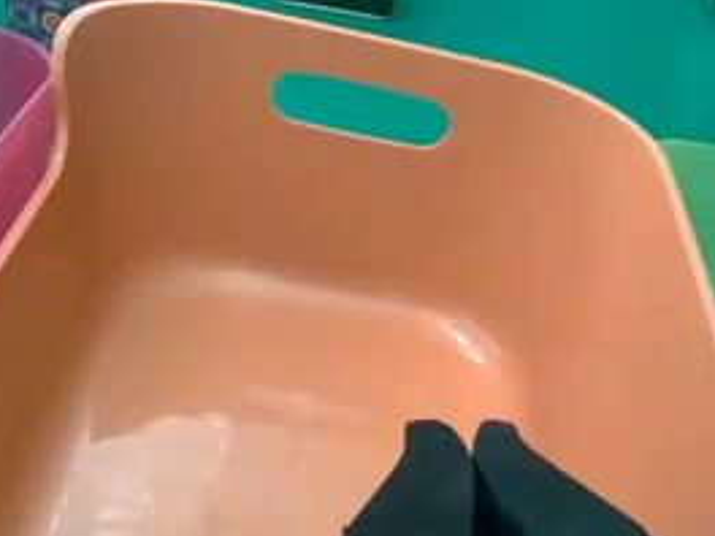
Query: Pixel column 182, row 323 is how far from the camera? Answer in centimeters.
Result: 23.8 centimetres
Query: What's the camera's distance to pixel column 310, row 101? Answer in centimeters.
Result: 34.9 centimetres
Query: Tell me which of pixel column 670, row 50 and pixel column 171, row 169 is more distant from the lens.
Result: pixel column 670, row 50
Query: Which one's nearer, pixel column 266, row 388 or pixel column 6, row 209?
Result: pixel column 6, row 209
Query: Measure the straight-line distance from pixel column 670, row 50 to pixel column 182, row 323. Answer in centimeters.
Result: 34.0 centimetres
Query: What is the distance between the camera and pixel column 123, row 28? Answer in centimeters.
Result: 21.4 centimetres
